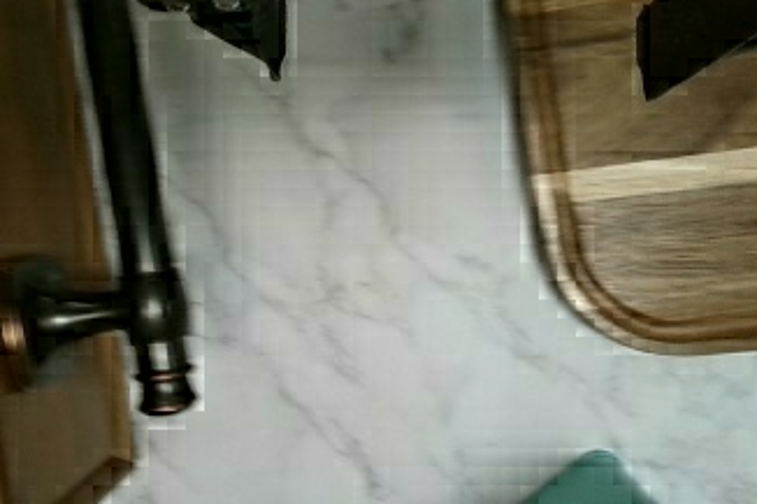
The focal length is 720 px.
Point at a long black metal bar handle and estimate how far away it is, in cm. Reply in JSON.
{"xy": [154, 298], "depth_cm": 27.5}
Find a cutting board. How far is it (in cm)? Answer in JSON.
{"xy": [662, 175], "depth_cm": 32.2}
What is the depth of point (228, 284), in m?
0.357
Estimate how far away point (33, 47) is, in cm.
32.3
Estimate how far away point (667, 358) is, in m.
0.338
